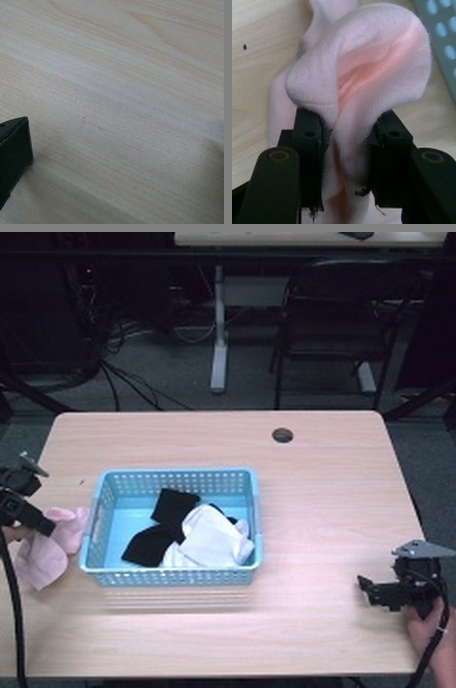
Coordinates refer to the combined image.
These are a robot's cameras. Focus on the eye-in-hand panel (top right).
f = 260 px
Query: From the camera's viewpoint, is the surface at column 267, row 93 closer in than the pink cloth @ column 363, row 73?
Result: Nope
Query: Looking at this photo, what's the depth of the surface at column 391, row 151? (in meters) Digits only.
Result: 0.080
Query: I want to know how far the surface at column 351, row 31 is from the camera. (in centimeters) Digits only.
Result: 8.8
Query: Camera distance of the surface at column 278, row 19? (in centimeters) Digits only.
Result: 16.8
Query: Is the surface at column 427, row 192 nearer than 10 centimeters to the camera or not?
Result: Yep
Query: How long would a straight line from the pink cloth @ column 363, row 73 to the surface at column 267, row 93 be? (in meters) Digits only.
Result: 0.097
